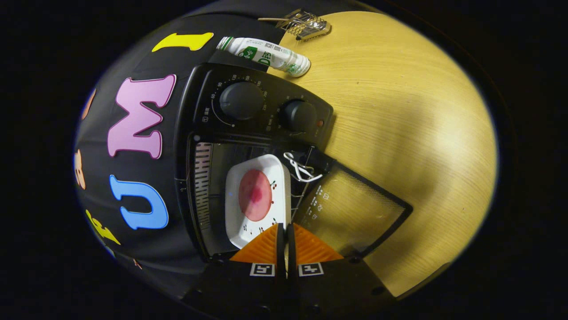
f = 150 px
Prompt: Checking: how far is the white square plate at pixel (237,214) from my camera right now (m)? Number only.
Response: 0.218

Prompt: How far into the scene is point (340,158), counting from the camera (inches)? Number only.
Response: 7.8

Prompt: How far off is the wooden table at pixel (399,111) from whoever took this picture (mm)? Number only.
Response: 123

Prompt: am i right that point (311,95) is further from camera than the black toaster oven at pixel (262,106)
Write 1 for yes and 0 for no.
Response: 1

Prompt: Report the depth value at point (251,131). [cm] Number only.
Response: 12.6

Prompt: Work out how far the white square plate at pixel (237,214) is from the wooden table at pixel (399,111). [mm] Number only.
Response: 288

